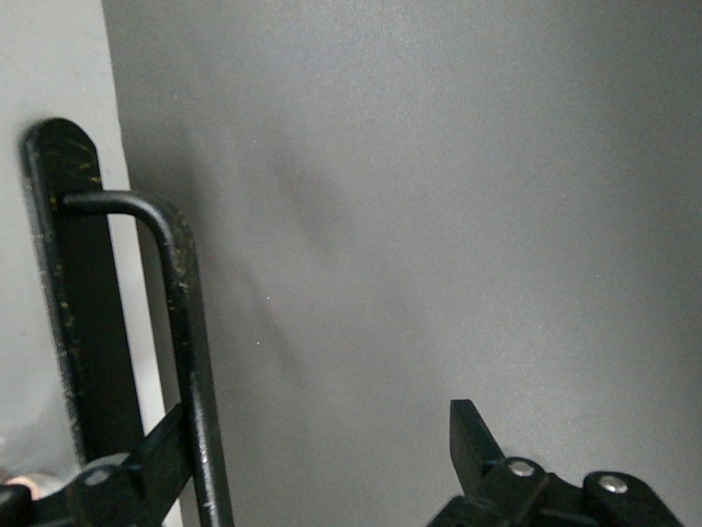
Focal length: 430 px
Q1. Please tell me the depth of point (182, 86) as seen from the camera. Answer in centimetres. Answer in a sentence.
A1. In camera coordinates, point (182, 86) has a depth of 26cm.

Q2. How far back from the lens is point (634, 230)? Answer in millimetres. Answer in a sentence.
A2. Point (634, 230) appears at a camera distance of 267mm.

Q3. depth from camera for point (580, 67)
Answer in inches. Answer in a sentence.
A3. Seen from the camera, point (580, 67) lies at a depth of 10in.

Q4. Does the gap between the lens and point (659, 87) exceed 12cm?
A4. yes

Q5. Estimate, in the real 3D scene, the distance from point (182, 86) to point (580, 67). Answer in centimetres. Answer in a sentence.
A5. A straight line from point (182, 86) to point (580, 67) would be 24cm long.

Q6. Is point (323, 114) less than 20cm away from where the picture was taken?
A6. no

